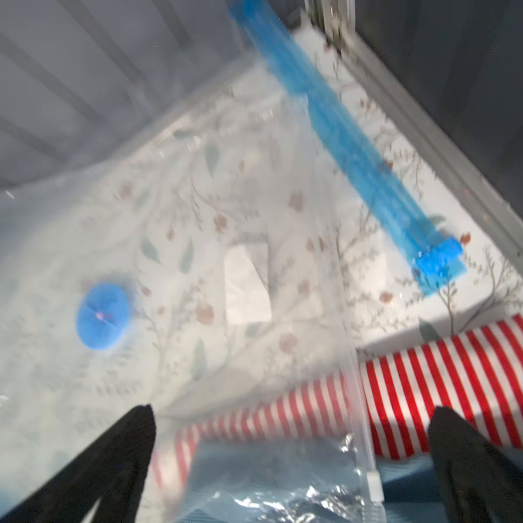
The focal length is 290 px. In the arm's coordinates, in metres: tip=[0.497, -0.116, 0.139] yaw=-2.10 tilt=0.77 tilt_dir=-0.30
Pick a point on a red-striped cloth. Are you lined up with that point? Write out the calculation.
Red-striped cloth: at (477, 376)
Spot straight below the gripper: (331, 382)
Gap right in the picture ≈ 0.090 m
Gap up in the picture ≈ 0.008 m
Picture right, in the arm's axes = (cos(yaw), sin(yaw)) = (cos(-2.10), sin(-2.10)) = (-0.505, -0.863)
Picture up, in the arm's axes = (-sin(yaw), cos(yaw)) = (0.863, -0.505)
Move = gap right × picture right + gap up × picture up = 0.090 × (-0.505, -0.863) + 0.008 × (0.863, -0.505) = (-0.039, -0.082) m
Goal = tip + move = (0.497, -0.116) + (-0.039, -0.082) = (0.458, -0.198) m
Length of the move = √((-0.039)² + (-0.082)²) = 0.091 m
Lined up (within 0.02 m)? 0.091 ≥ 0.02, so no
